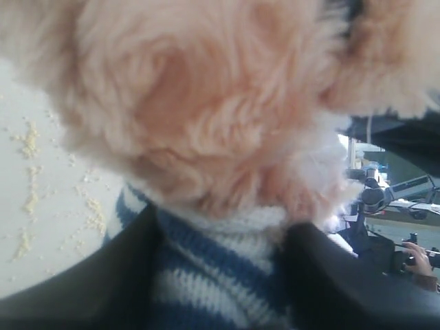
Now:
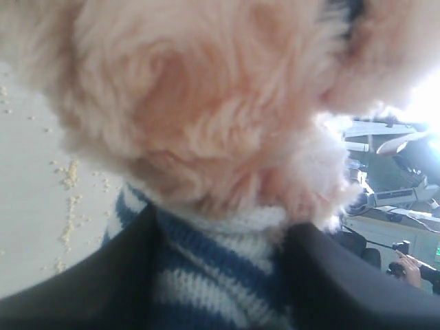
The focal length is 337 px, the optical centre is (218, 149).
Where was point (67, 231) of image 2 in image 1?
[31, 201]
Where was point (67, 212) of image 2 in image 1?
[29, 182]
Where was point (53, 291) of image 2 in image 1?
on the gripper
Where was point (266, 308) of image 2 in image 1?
moved
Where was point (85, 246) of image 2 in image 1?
[53, 219]
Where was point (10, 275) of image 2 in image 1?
out of view
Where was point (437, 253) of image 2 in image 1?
out of view
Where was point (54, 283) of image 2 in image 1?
on the gripper
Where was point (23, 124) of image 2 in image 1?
out of view
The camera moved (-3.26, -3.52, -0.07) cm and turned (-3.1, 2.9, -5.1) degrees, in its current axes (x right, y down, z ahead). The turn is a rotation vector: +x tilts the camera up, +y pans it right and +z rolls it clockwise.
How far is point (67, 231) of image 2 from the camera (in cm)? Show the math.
Match in image 1: (31, 201)
Lens distortion: small
With the camera's turn undone = (31, 201) rotated by (3.1, -2.9, 5.1) degrees = (6, 166)
Disparity in y = 166 - 231 = -65 px
Pixels from centre = 166 - 149 = 17 px
Depth = (focal length * move down - pixels from centre * move ahead) / disparity = (337 * (-3.52) - 17 * (-0.07)) / (-65) = (-1186.24 - (-1.19)) / (-65) = -1185.05 / (-65) = 18.2 cm
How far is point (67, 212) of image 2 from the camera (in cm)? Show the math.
Match in image 1: (29, 182)
Lens distortion: small
With the camera's turn undone = (29, 182) rotated by (3.1, -2.9, 5.1) degrees = (5, 146)
Disparity in y = 146 - 212 = -66 px
Pixels from centre = 146 - 149 = -3 px
Depth = (focal length * move down - pixels from centre * move ahead) / disparity = (337 * (-3.52) - (-3) * (-0.07)) / (-66) = (-1186.24 - 0.21) / (-66) = -1186.45 / (-66) = 18.0 cm
